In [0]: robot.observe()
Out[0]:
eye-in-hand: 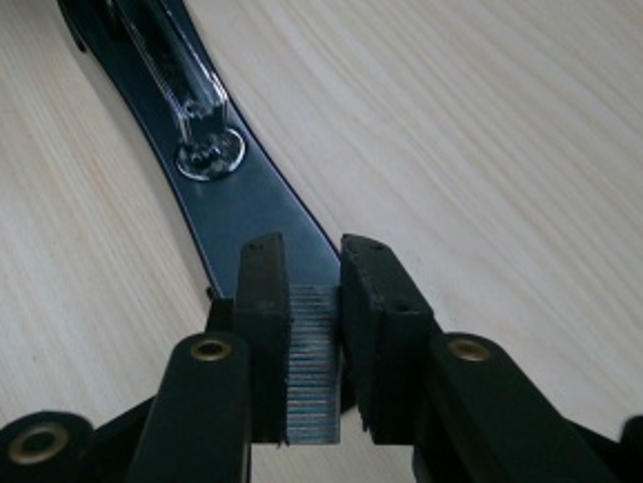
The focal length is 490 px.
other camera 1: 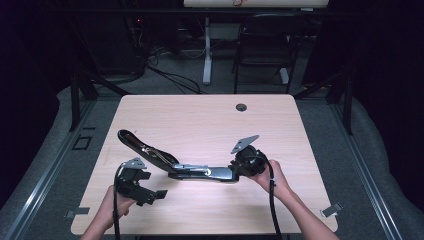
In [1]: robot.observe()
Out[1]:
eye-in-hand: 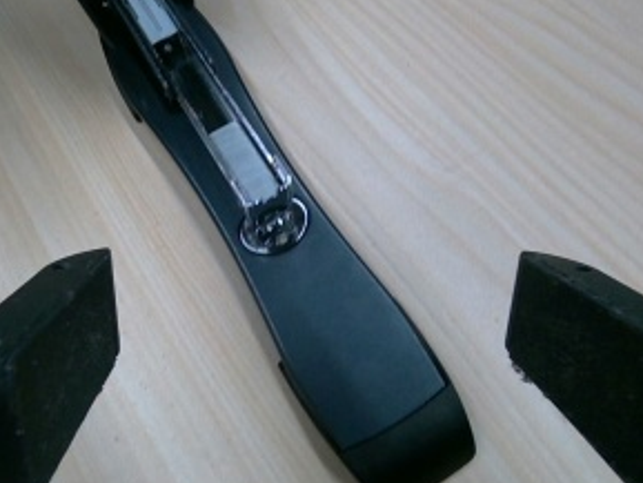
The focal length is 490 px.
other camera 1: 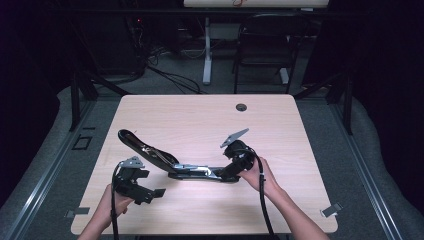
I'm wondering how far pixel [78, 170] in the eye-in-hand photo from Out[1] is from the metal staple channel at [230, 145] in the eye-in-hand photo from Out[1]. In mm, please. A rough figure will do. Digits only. 91
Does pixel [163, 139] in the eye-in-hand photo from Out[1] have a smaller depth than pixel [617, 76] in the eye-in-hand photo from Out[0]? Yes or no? Yes.
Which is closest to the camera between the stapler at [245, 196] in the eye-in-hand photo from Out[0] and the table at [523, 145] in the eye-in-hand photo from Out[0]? stapler
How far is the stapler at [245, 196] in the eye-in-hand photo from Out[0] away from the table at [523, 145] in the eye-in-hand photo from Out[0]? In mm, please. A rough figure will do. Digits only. 128
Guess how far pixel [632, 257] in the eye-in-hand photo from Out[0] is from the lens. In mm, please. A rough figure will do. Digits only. 213
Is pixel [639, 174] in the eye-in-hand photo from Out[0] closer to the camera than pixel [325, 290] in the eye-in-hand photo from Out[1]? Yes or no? No.
